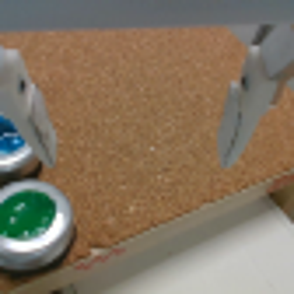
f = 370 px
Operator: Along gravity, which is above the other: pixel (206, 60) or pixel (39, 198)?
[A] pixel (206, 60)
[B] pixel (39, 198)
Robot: [B] pixel (39, 198)
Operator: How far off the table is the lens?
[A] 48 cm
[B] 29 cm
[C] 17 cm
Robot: [B] 29 cm
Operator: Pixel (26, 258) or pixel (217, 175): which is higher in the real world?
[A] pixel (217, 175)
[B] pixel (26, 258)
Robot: [B] pixel (26, 258)
